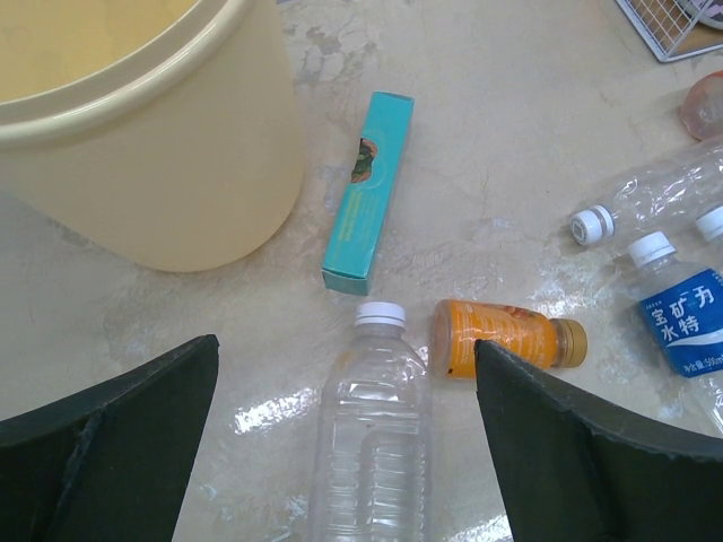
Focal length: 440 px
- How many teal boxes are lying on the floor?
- There is one teal box.
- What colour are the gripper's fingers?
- Black.
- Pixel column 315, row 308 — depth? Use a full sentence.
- The distance from the camera to pixel column 315, row 308 comes out to 40 centimeters.
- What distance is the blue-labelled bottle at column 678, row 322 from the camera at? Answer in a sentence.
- Looking through the camera, the blue-labelled bottle at column 678, row 322 is about 34 centimeters away.
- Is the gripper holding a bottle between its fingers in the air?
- No, it isn't.
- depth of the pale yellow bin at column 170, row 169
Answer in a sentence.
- The distance between the lens and the pale yellow bin at column 170, row 169 is 25 centimeters.
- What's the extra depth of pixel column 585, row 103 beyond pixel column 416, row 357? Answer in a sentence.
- The depth gap between pixel column 416, row 357 and the farther pixel column 585, row 103 is 14 centimeters.
